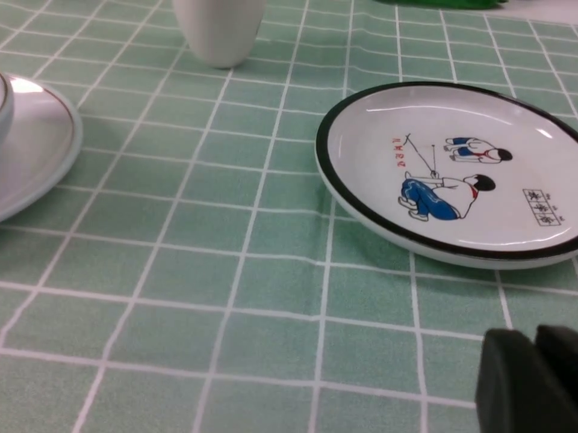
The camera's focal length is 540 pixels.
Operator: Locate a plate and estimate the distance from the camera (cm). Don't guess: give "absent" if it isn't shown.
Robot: (25, 157), 34.8 centimeters
